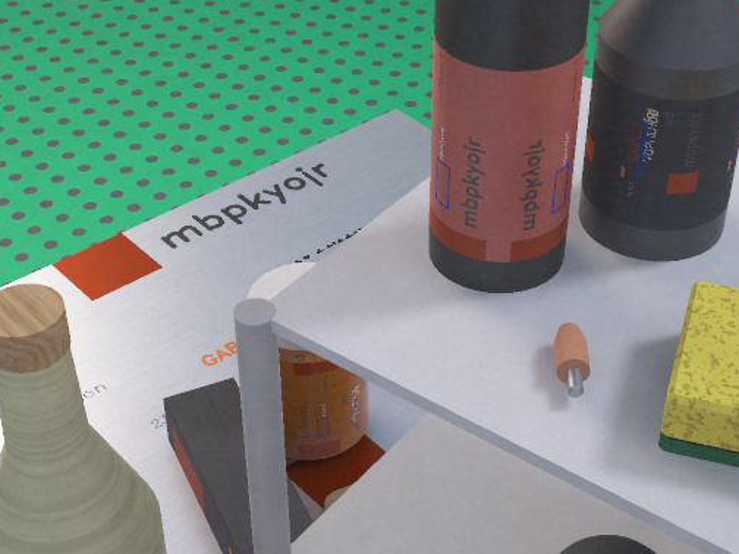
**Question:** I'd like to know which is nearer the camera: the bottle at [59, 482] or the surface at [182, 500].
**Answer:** the bottle at [59, 482]

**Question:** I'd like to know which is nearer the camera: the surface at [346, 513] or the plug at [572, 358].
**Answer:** the plug at [572, 358]

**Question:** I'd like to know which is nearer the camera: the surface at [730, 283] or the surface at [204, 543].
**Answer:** the surface at [730, 283]

